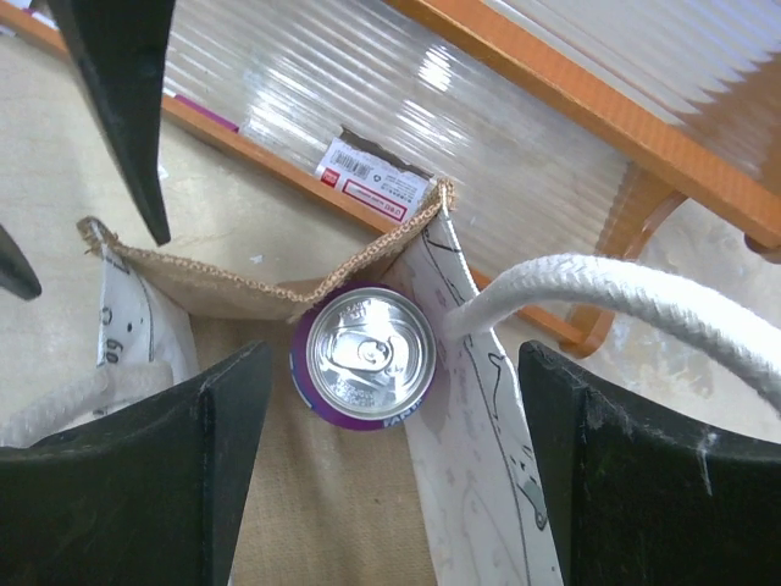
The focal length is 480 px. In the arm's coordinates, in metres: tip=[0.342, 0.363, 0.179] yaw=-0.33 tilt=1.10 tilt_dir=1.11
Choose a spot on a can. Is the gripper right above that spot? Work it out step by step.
Can: at (364, 347)
Where the gripper would land: (368, 360)
Error right in the image ≈ -0.002 m
Error up in the image ≈ 0.006 m
Image right, in the arm's axes = (cos(yaw), sin(yaw)) = (cos(-0.33), sin(-0.33)) = (0.946, -0.324)
Image up, in the arm's axes = (-sin(yaw), cos(yaw)) = (0.324, 0.946)
Move = error right · image right + error up · image up = -0.002 · (0.946, -0.324) + 0.006 · (0.324, 0.946) = (0.000, 0.006) m
New position = tip + move = (0.342, 0.363) + (0.000, 0.006) = (0.342, 0.369) m
Distance to move = √(0.000² + 0.006²) = 0.006 m
Lined up (within 0.02 m)? 0.006 < 0.02, so yes
